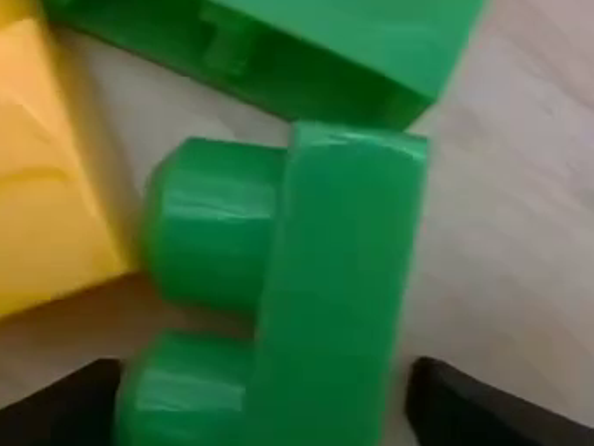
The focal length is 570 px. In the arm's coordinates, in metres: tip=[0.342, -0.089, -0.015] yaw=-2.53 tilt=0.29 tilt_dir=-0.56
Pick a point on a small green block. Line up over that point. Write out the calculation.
Small green block: at (290, 349)
Where the gripper would land: (271, 377)
Offset right in the image ≈ 0.003 m
Offset up in the image ≈ 0.011 m
Image right, in the arm's axes = (cos(yaw), sin(yaw)) = (cos(-2.53), sin(-2.53)) = (-0.819, -0.574)
Image up, in the arm's axes = (-sin(yaw), cos(yaw)) = (0.574, -0.819)
Move = offset right × image right + offset up × image up = 0.003 × (-0.819, -0.574) + 0.011 × (0.574, -0.819) = (0.004, -0.011) m
Goal = tip + move = (0.342, -0.089) + (0.004, -0.011) = (0.346, -0.100) m
Length of the move = √(0.004² + (-0.011)²) = 0.012 m
Already lined up (within 0.02 m)? 0.012 < 0.02, so yes
